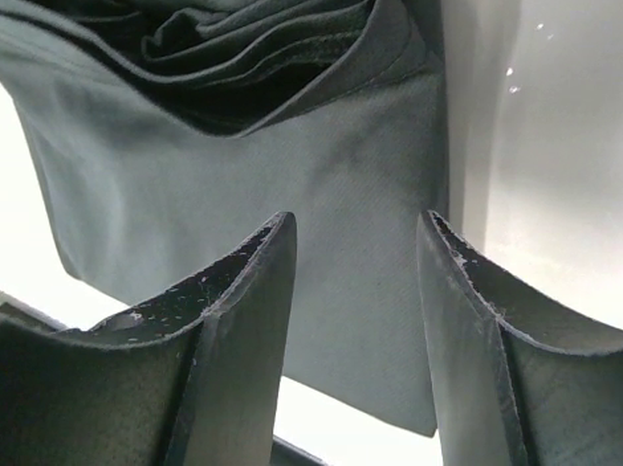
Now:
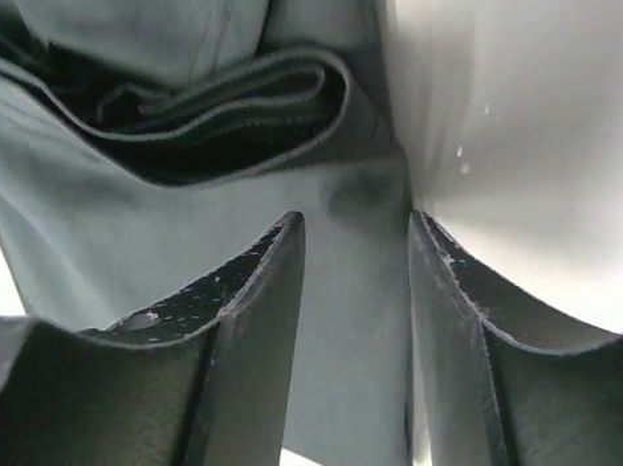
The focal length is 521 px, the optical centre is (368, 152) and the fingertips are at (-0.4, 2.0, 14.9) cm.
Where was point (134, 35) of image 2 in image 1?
out of view
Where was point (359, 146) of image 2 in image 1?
[398, 62]
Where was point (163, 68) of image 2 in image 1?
out of view
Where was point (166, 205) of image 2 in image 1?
[210, 145]
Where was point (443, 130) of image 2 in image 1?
[492, 52]
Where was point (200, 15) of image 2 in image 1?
out of view
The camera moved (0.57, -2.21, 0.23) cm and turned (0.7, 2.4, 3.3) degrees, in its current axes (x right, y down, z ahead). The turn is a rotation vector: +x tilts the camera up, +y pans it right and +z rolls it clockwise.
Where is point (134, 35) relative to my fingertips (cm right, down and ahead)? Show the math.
Match in image 1: out of view, so can't triangulate
Estimated depth ≈ 15.4 cm
Right of the camera = (x - centre x) · depth / focal length = (134 - 368) · 15.4 / 521 = -6.9 cm
Down from the camera = (y - centre y) · depth / focal length = (35 - 152) · 15.4 / 521 = -3.5 cm
From the fingertips = (right, down, depth) - fingertips = (-6.9, -3.5, 15.4) - (-0.4, 2.0, 14.9) = (-6.5, -5.5, 0.5) cm
Between the fingers? no
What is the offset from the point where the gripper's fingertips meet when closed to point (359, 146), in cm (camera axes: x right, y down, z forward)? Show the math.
Match in image 1: (398, 62)
Lens distortion: small
With the camera's turn undone = (398, 62) rotated by (-0.7, -2.4, -3.3) degrees = (371, 68)
Shift in y = 68 - 146 = -78 px
Pixels from centre = 68 - 152 = -84 px
Depth = (focal length · move down - pixels from centre · move ahead) / shift = (521 · (-2.21) - (-84) · 0.23) / (-78) = (-1151.41 - (-19.32)) / (-78) = -1132.09 / (-78) = 14.5 cm
Right of the camera = (x - centre x) · depth / focal length = (359 - 368) · 14.5 / 521 = -0.3 cm
Down from the camera = (y - centre y) · depth / focal length = (146 - 152) · 14.5 / 521 = -0.2 cm
From the fingertips = (right, down, depth) - fingertips = (-0.3, -0.2, 14.5) - (-0.4, 2.0, 14.9) = (0.1, -2.2, -0.4) cm
Between the fingers? maybe
